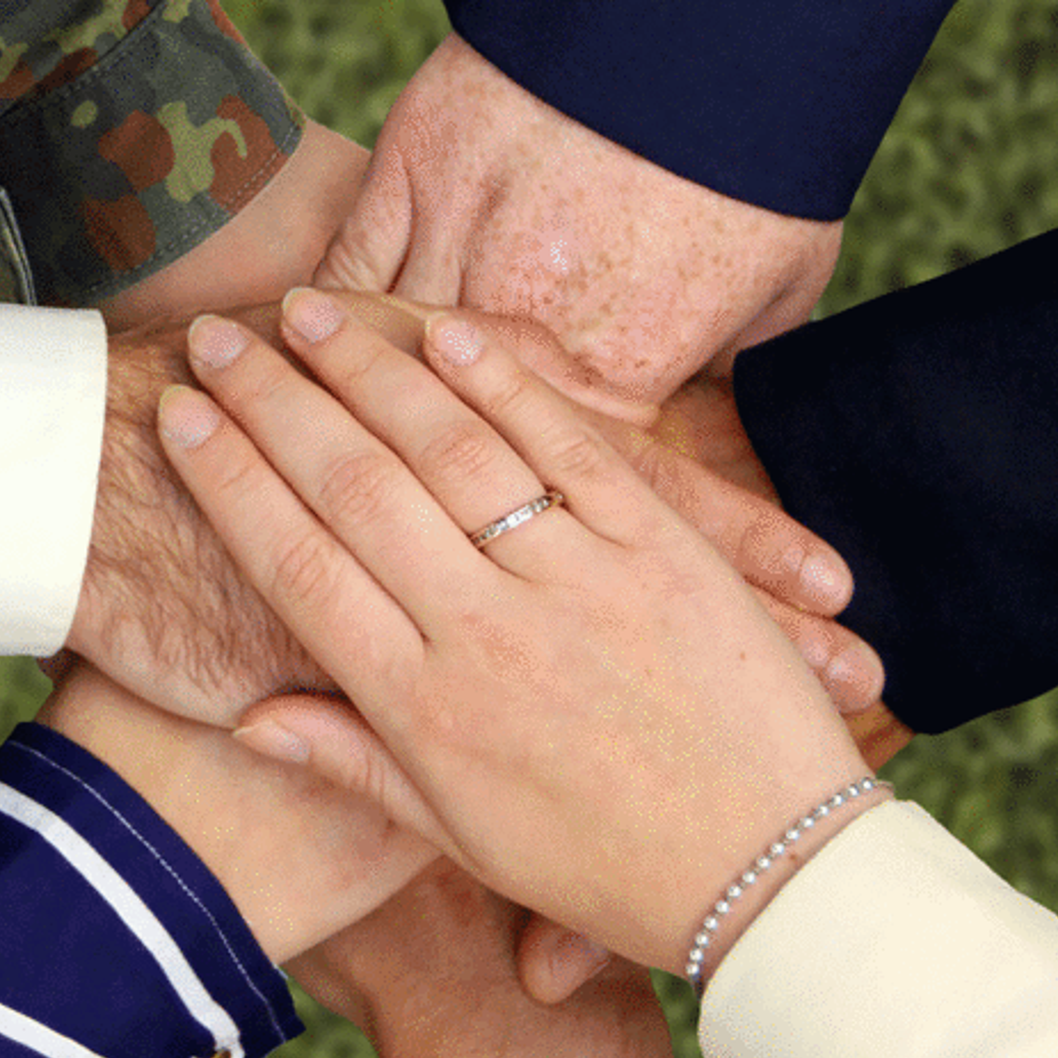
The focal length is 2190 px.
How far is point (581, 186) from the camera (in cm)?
53.6
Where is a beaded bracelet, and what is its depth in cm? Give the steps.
Location: (759, 869)
Edge pixels: (684, 976), (867, 778)
Span in the image = sqrt((867 - 684)^2 + (976 - 778)^2) = 270 px
Actual span ≈ 5.6 cm
Depth = focal length * actual span / span in the image = 2190 * 5.6 / 270 = 45.4 cm
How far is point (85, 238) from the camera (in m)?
0.587
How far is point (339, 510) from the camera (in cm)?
47.8
